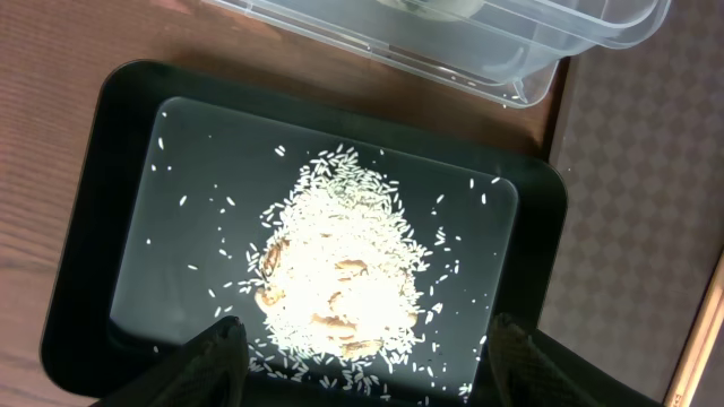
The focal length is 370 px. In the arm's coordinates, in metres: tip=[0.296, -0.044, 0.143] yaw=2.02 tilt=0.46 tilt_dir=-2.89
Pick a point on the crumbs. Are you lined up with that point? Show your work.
Crumbs: pixel (338, 271)
Spot straight below the gripper: (340, 255)
Gap right in the image ≈ -0.001 m
Gap up in the image ≈ -0.011 m
Image right, in the arm's axes = (cos(yaw), sin(yaw)) = (cos(2.02), sin(2.02)) = (-0.434, 0.901)
Image up, in the arm's axes = (-sin(yaw), cos(yaw)) = (-0.901, -0.434)
Move = gap right × image right + gap up × image up = -0.001 × (-0.434, 0.901) + (-0.011) × (-0.901, -0.434) = (0.010, 0.004) m
New position = tip + move = (0.296, -0.044) + (0.010, 0.004) = (0.306, -0.040) m
Distance to move = √(0.010² + 0.004²) = 0.011 m
Lined up (within 0.02 m)? 0.011 < 0.02, so yes
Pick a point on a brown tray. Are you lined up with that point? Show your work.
Brown tray: pixel (634, 226)
Spot straight below the gripper: (340, 255)
Gap right in the image ≈ 0.209 m
Gap up in the image ≈ 0.019 m
Image right, in the arm's axes = (cos(yaw), sin(yaw)) = (cos(2.02), sin(2.02)) = (-0.434, 0.901)
Image up, in the arm's axes = (-sin(yaw), cos(yaw)) = (-0.901, -0.434)
Move = gap right × image right + gap up × image up = 0.209 × (-0.434, 0.901) + 0.019 × (-0.901, -0.434) = (-0.108, 0.180) m
New position = tip + move = (0.296, -0.044) + (-0.108, 0.180) = (0.188, 0.136) m
Distance to move = √((-0.108)² + 0.180²) = 0.210 m
Lined up (within 0.02 m)? 0.210 ≥ 0.02, so no
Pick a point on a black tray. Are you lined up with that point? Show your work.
Black tray: pixel (102, 226)
Spot straight below the gripper: (340, 255)
Gap right in the image ≈ -0.141 m
Gap up in the image ≈ 0.019 m
Image right, in the arm's axes = (cos(yaw), sin(yaw)) = (cos(2.02), sin(2.02)) = (-0.434, 0.901)
Image up, in the arm's axes = (-sin(yaw), cos(yaw)) = (-0.901, -0.434)
Move = gap right × image right + gap up × image up = -0.141 × (-0.434, 0.901) + 0.019 × (-0.901, -0.434) = (0.044, -0.135) m
New position = tip + move = (0.296, -0.044) + (0.044, -0.135) = (0.340, -0.179) m
Distance to move = √(0.044² + (-0.135)²) = 0.142 m
Lined up (within 0.02 m)? 0.142 ≥ 0.02, so no
